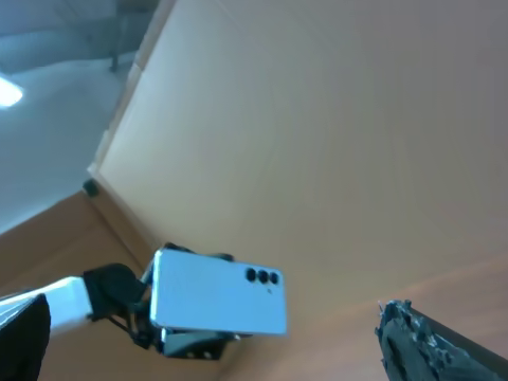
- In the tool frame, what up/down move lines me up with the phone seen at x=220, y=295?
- Down 15.9 centimeters.
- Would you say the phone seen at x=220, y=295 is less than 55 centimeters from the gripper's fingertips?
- Yes.
